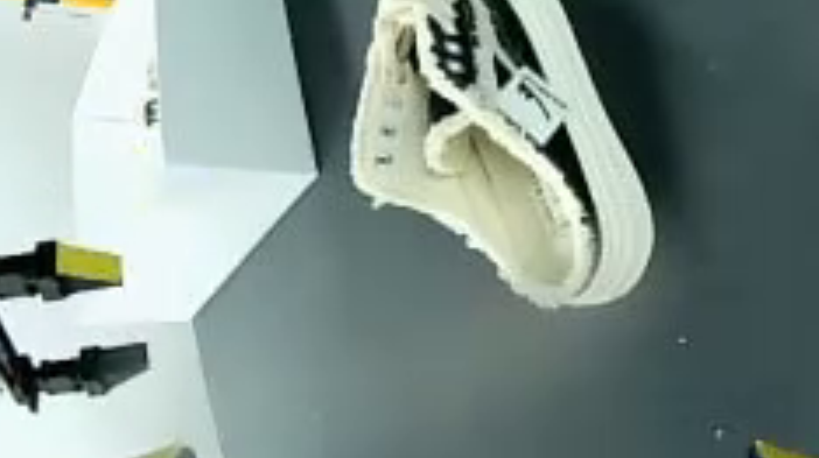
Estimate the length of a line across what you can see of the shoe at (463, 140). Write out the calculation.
Real span ≈ 13.7 cm
Endpoints: (359, 187), (592, 83)
Span in pixels = √((592 - 359)² + (187 - 83)²) = 255 px
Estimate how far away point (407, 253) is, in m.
0.525
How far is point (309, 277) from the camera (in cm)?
63.3
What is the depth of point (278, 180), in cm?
61.6
